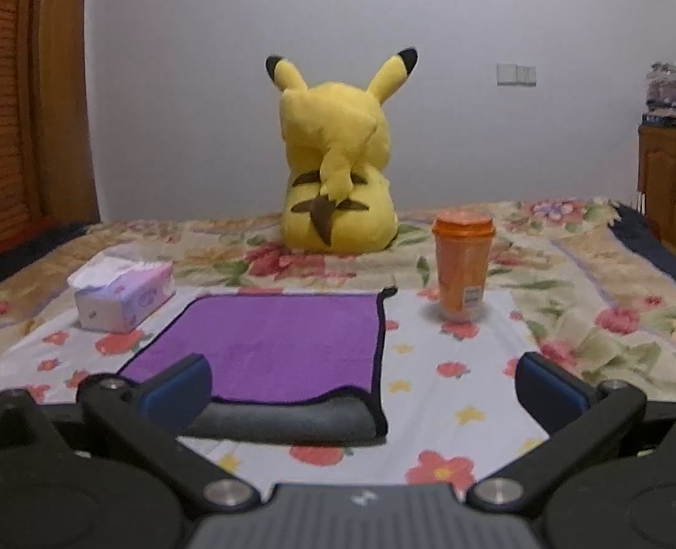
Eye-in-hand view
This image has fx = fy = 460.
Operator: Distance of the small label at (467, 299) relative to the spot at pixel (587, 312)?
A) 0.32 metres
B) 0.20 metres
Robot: B
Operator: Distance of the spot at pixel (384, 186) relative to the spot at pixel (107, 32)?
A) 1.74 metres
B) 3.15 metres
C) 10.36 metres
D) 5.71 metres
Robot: A
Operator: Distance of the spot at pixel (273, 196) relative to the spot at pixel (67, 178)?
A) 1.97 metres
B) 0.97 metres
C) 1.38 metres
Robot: B
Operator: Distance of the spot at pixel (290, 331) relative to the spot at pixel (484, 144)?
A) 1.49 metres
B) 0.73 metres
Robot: A
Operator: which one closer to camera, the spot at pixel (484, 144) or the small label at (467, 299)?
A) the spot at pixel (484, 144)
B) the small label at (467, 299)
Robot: B
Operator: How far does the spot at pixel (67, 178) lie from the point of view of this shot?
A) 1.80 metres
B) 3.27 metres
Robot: A
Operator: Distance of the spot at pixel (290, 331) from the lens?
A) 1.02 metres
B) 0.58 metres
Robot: B
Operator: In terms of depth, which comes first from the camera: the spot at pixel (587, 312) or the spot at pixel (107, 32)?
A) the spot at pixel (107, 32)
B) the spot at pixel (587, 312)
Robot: B
